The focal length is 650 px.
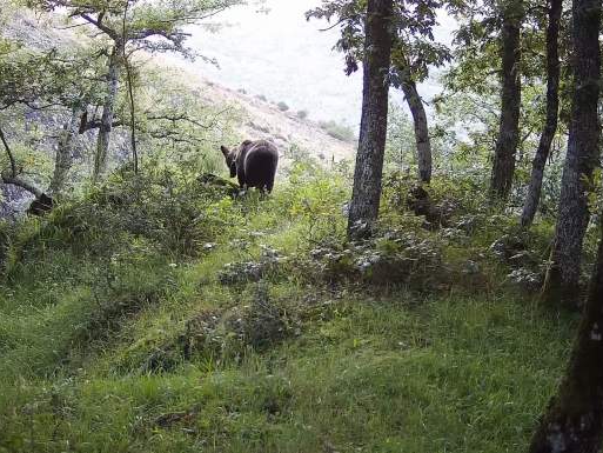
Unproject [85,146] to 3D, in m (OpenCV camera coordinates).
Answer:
(-7.67, -2.83, 22.76)

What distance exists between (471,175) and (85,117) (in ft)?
35.9

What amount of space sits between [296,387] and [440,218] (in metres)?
4.66

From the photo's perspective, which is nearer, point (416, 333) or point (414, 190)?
point (416, 333)

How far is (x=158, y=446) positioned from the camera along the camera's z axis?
4920 millimetres

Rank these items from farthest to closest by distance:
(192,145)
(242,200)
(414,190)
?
1. (192,145)
2. (242,200)
3. (414,190)

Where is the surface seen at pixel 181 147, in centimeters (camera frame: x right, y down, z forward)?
(-341, -224, 1834)

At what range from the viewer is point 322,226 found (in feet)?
31.5

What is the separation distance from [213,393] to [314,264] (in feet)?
9.11

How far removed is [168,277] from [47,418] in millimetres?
3661

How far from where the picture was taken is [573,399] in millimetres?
3750

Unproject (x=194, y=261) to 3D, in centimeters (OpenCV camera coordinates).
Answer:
(-159, 53, 960)

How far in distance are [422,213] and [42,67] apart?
8769 millimetres

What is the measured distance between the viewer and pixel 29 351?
794cm

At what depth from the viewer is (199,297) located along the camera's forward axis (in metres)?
8.06

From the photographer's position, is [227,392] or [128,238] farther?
[128,238]

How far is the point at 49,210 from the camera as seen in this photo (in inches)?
521

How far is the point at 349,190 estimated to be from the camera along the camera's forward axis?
470 inches

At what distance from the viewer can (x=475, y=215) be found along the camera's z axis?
28.3 ft

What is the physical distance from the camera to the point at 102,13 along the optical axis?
48.3 ft

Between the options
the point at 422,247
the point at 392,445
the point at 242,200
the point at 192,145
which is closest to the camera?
the point at 392,445

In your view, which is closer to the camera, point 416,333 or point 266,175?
point 416,333

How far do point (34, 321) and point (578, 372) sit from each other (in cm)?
729
